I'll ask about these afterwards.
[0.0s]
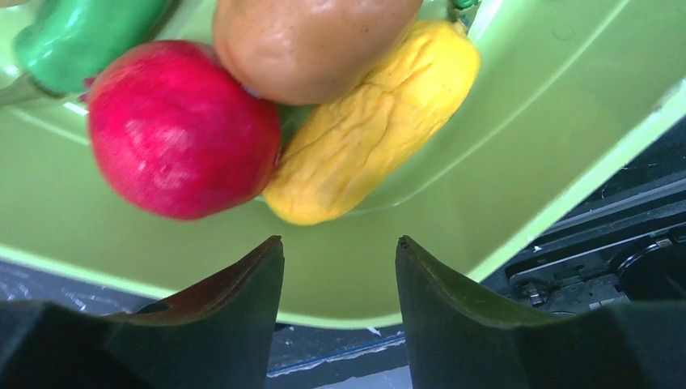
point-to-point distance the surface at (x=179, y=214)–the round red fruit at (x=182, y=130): 37 mm
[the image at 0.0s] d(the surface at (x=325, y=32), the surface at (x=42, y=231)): 150 mm
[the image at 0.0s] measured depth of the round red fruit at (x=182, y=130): 121 mm
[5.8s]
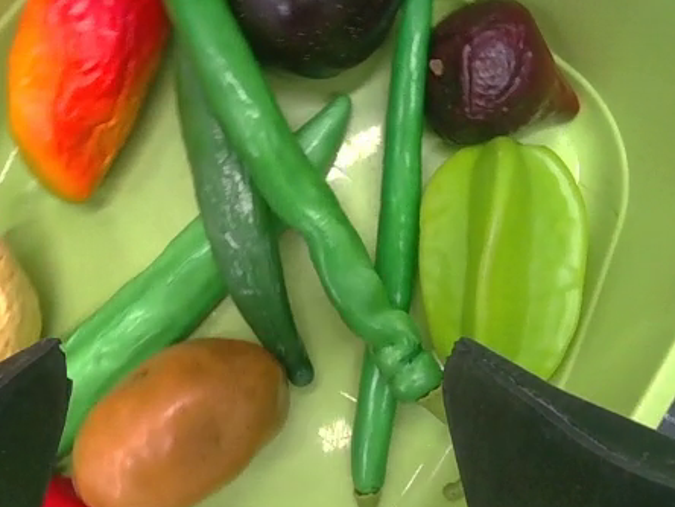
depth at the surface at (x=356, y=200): 277 mm
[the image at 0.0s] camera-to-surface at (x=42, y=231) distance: 151 mm
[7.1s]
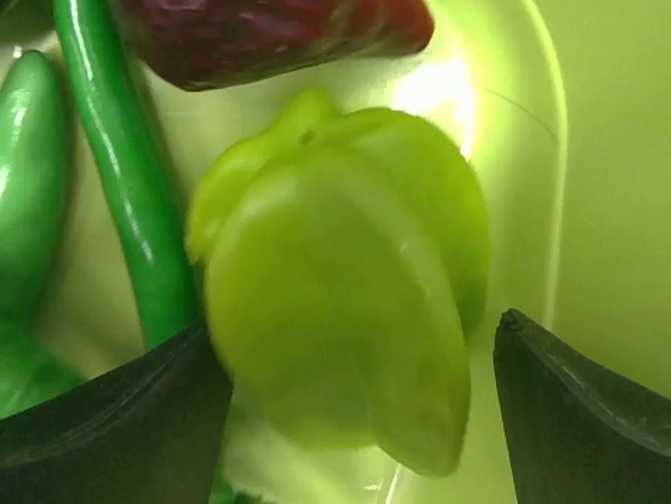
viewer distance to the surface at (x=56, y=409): 89 mm
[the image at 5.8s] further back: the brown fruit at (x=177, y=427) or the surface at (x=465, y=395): The brown fruit at (x=177, y=427)
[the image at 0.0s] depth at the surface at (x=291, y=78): 112 mm
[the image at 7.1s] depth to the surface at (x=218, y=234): 113 mm
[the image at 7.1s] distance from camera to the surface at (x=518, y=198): 153 mm
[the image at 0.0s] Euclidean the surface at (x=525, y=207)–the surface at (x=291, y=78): 98 mm
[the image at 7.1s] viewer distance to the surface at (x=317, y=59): 113 mm
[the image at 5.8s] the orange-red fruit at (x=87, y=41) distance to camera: 233 mm
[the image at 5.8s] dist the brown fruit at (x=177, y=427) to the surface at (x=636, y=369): 152 mm
